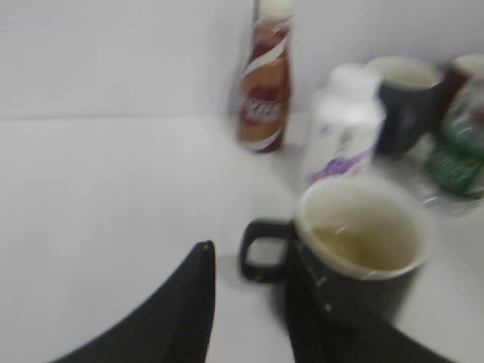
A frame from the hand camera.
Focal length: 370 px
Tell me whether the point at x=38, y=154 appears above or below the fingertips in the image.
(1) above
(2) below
1
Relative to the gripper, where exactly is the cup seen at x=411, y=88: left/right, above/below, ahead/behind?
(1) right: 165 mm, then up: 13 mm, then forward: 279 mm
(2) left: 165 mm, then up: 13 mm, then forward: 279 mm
1
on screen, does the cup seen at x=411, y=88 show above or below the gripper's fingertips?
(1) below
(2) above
2
